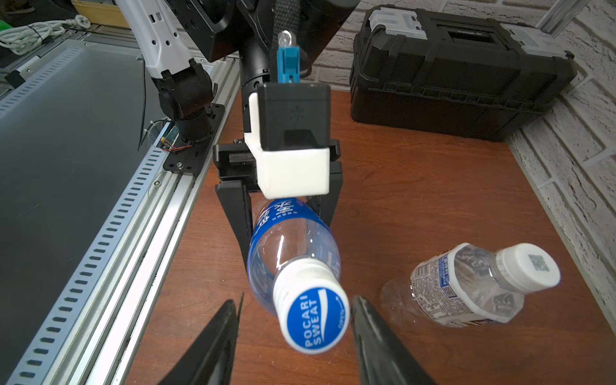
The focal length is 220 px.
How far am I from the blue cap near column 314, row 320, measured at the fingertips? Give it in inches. about 0.8 inches
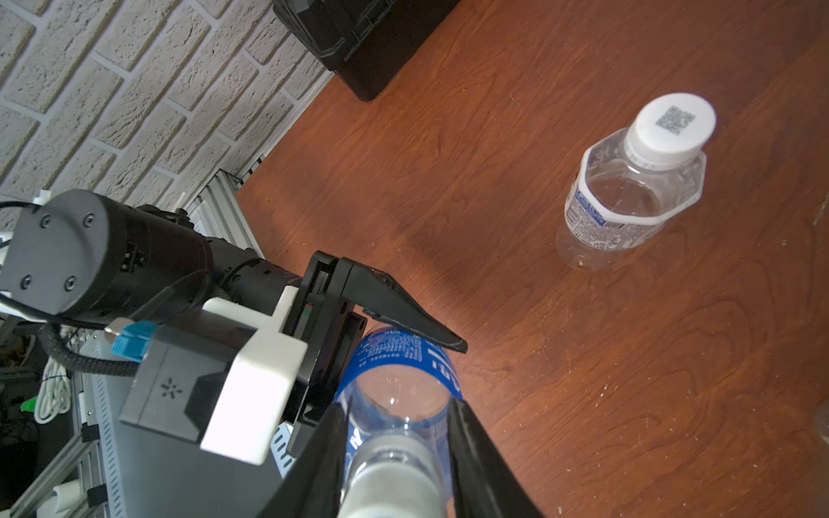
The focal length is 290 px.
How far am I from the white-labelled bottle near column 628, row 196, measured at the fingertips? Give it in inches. about 6.8 inches
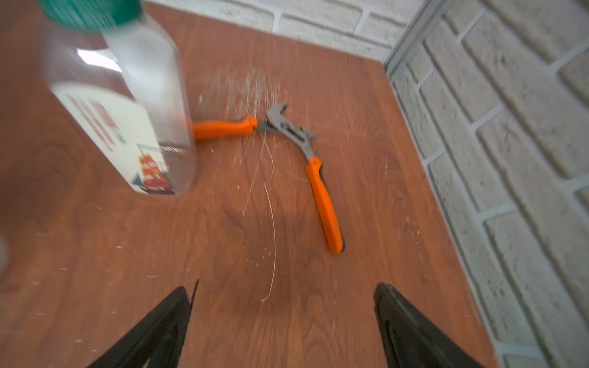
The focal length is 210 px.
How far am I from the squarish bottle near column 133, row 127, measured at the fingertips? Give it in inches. about 5.2 inches
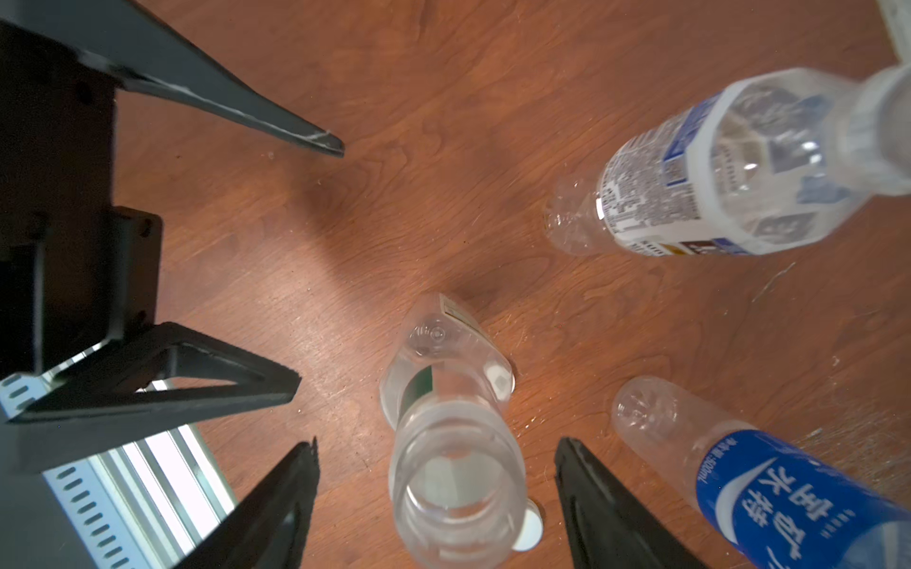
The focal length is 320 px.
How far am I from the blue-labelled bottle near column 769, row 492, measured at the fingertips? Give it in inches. about 7.5 inches
